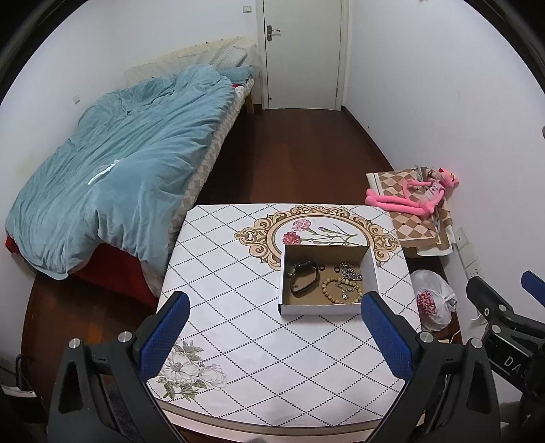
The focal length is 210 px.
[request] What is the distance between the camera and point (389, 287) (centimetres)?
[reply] Looks like 39.5 centimetres.
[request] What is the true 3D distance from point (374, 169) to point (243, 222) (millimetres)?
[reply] Somewhere around 1269 millimetres.
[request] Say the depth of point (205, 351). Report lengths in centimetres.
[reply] 33.1 centimetres, roughly.
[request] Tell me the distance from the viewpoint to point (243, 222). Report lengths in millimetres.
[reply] I'd estimate 520 millimetres.
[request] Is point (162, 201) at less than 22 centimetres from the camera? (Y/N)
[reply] N
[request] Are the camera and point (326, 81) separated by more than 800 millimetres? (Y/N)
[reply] Y
